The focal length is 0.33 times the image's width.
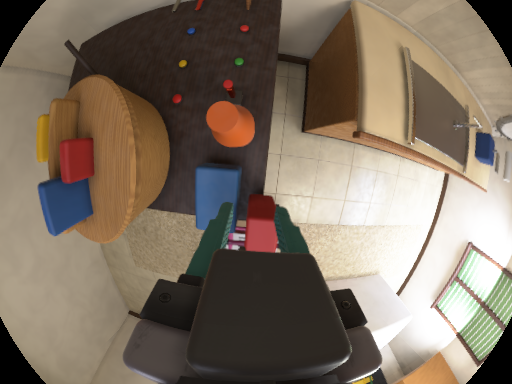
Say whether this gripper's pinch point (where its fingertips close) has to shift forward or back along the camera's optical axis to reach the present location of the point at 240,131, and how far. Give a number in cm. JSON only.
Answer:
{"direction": "forward", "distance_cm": 18.3}

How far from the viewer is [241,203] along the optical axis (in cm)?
64.8

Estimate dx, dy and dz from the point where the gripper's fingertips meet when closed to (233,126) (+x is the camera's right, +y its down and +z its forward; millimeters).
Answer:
(-36, -130, 105)

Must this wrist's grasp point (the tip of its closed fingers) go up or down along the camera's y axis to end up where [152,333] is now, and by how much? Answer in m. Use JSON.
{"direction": "down", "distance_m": 0.022}

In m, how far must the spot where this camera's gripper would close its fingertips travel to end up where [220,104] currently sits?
0.20

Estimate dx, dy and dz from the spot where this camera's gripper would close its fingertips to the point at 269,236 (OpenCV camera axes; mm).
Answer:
(37, 97, 273)

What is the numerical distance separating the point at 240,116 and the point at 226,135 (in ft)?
0.16

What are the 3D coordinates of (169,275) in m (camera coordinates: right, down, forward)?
(-1.109, 1.070, 1.826)

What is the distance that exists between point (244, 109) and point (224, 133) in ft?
0.41

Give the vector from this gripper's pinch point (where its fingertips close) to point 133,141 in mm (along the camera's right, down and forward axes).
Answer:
(-285, -138, 151)

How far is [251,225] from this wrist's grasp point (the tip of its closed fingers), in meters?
0.27

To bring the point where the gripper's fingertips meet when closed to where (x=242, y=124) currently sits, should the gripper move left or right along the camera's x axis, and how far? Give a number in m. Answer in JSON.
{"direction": "left", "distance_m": 0.026}

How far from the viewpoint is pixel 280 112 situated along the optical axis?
136.0 cm

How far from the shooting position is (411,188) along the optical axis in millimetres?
1552

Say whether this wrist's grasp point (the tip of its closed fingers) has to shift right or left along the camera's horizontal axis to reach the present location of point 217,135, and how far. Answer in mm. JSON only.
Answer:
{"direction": "left", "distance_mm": 89}

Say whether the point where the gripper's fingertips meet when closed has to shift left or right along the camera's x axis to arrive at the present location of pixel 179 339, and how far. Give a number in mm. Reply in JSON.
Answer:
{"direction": "left", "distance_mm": 20}

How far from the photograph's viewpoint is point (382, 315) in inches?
45.53

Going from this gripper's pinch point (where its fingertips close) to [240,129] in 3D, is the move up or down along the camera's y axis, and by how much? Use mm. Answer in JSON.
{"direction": "up", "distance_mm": 149}

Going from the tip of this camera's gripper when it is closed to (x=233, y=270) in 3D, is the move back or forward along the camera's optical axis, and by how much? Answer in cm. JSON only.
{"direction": "back", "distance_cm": 12.8}

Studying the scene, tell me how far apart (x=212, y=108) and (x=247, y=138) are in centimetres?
15.1
